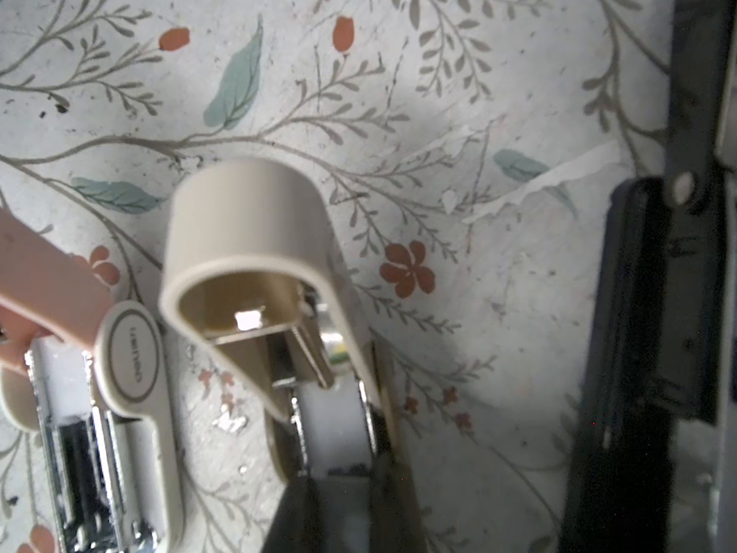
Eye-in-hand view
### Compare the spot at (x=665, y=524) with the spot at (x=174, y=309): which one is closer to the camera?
the spot at (x=174, y=309)

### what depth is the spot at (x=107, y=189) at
roughly 128 millimeters

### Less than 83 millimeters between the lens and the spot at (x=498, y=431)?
nope

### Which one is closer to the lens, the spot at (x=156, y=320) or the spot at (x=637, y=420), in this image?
the spot at (x=637, y=420)

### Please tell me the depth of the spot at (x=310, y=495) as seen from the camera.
roughly 89 millimeters

